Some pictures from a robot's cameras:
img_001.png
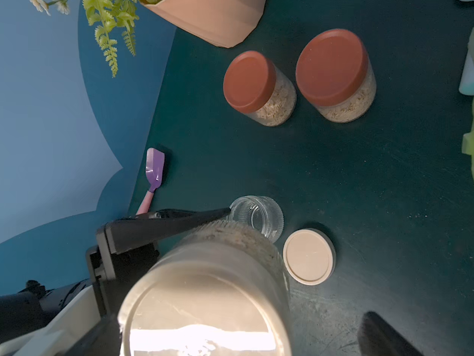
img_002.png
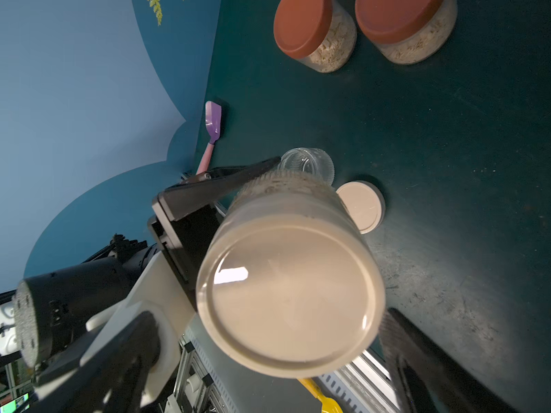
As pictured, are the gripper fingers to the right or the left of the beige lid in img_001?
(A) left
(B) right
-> (A)
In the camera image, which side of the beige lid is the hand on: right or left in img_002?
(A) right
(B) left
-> (B)
